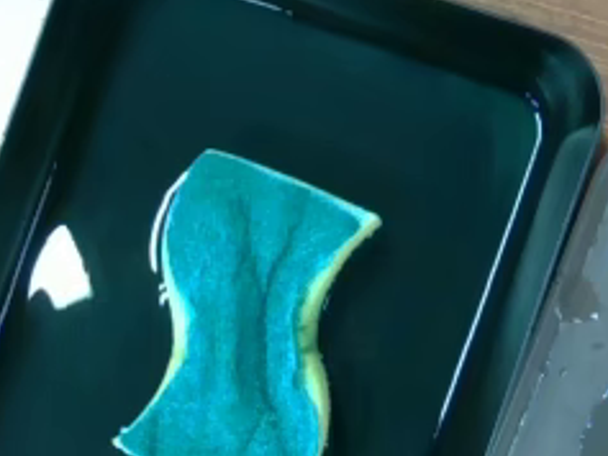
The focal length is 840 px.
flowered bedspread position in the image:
Flowered bedspread not found
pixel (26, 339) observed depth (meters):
0.307
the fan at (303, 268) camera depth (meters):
Fan not visible
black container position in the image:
(24, 395)
